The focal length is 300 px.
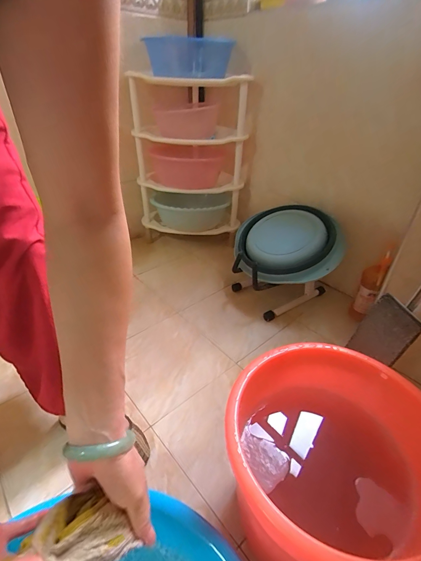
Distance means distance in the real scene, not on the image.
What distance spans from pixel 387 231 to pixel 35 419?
43.47 inches

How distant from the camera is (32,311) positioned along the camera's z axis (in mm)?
479

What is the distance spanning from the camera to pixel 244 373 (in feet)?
1.58

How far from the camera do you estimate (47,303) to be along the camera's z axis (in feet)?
1.59

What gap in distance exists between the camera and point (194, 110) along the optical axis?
4.388 feet

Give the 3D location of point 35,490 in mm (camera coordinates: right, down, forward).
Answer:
(-357, 428, 606)

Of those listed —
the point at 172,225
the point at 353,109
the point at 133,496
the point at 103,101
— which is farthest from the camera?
the point at 172,225

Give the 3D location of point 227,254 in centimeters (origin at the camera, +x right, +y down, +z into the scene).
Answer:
(7.8, -12.0, 134.2)

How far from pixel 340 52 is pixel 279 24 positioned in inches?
11.44

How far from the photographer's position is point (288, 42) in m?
1.07

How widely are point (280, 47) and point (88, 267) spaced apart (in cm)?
123.7

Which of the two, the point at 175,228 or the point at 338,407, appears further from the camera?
the point at 175,228

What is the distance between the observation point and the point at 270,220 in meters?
1.11

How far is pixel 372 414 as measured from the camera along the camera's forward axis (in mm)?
533

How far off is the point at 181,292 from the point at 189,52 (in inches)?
37.25

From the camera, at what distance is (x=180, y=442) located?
0.70 m

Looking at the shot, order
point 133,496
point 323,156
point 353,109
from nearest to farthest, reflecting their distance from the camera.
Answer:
point 133,496, point 353,109, point 323,156

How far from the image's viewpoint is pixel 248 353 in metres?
0.92

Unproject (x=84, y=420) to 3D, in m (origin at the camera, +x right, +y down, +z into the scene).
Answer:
(-0.119, 0.132, 0.281)

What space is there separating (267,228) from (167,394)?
2.190 ft

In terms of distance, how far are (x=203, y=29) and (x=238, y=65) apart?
31.3 cm

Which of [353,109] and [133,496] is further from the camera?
[353,109]
